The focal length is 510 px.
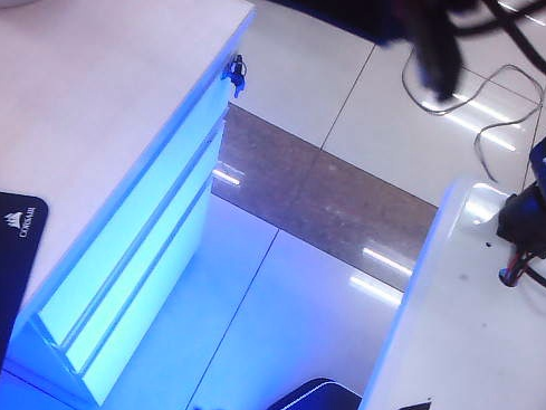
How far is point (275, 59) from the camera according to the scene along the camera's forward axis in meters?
1.628

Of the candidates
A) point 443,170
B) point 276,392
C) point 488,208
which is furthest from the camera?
point 443,170

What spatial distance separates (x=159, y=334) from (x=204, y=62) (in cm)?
75.2

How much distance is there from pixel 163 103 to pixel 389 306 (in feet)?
3.096

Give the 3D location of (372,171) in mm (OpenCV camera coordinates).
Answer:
(292, -98, 1501)

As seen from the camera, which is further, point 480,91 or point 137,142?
point 480,91

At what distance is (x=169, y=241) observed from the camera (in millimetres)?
850

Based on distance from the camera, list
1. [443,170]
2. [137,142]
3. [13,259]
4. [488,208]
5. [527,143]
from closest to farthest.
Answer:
[13,259], [137,142], [488,208], [443,170], [527,143]

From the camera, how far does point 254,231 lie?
1317mm

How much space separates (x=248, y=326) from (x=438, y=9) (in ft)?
3.450

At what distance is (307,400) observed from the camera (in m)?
1.078

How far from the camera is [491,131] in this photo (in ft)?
5.514

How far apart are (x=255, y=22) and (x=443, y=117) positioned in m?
0.688

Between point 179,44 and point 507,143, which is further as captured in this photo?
point 507,143

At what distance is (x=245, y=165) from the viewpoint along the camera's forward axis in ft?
4.630

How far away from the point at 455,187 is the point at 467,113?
124.9cm

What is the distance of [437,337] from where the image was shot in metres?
0.464

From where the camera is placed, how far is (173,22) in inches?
23.11

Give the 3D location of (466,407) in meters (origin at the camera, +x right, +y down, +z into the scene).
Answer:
(0.165, 0.173, 0.438)

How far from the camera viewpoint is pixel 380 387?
43.6cm

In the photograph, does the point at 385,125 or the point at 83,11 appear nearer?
the point at 83,11

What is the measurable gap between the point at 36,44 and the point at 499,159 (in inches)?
57.49

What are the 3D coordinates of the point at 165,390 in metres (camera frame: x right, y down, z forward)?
(-0.233, 0.403, 1.089)
